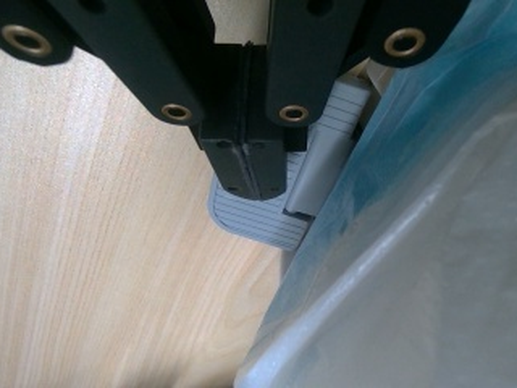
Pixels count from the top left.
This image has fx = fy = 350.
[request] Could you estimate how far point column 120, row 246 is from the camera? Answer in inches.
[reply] 6.3
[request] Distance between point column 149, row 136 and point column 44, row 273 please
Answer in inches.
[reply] 3.7
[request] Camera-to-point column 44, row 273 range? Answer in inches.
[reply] 6.7
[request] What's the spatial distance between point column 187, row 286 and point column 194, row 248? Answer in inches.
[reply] 1.1
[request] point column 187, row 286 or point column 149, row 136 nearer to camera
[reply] point column 149, row 136
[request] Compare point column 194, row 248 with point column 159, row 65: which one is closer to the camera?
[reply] point column 159, row 65
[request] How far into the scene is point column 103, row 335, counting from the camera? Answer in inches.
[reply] 8.0
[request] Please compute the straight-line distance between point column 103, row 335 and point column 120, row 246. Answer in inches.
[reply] 2.9
